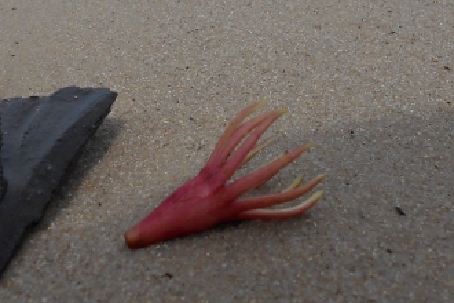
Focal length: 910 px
Input: Tell me the distance from the camera to the pink flower. Answer in inches. Format: JSON
Output: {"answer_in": 6.4}
